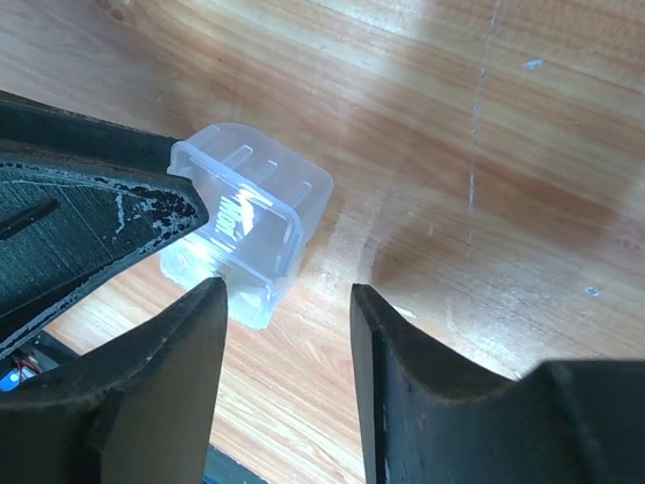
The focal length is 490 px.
Input: The point at [255, 167] closer than 80mm to the lens? (Y/N)
Output: N
Input: Which is the closer of the two, the point at [347, 187] or the point at [411, 331]?
Output: The point at [411, 331]
Input: From the point at [411, 331], how far is the point at [305, 64]? Measure in mm.
Output: 66mm
Input: whats closer to the camera the point at [382, 240] or the point at [427, 90]
Output: The point at [427, 90]
